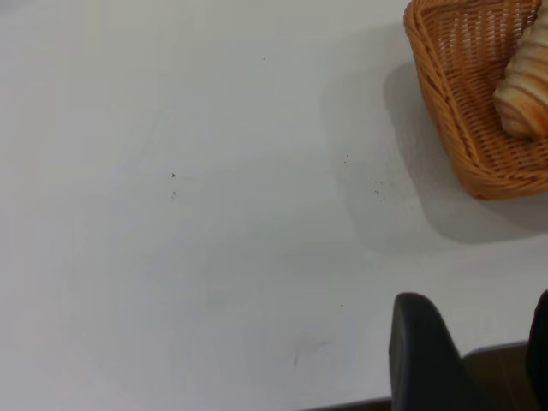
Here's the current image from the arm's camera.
The spot at (x=225, y=368) closer than 30 centimeters to the lens?
1. No
2. Yes
=> 1. No
Out of the spot at (x=174, y=38) and the spot at (x=514, y=166), which is closer in?
1. the spot at (x=514, y=166)
2. the spot at (x=174, y=38)
=> 1. the spot at (x=514, y=166)
From where the camera stands, is the spot at (x=234, y=269) or the spot at (x=288, y=98) closer?
1. the spot at (x=234, y=269)
2. the spot at (x=288, y=98)
=> 1. the spot at (x=234, y=269)
In this picture, how far from the camera is the spot at (x=118, y=34)?
1. 113.0 centimeters
2. 60.3 centimeters
3. 32.2 centimeters
4. 17.2 centimeters
=> 2. 60.3 centimeters
how far away is the spot at (x=306, y=200) from the camera in this shot
1. 48.6 centimeters
2. 29.5 centimeters
=> 1. 48.6 centimeters
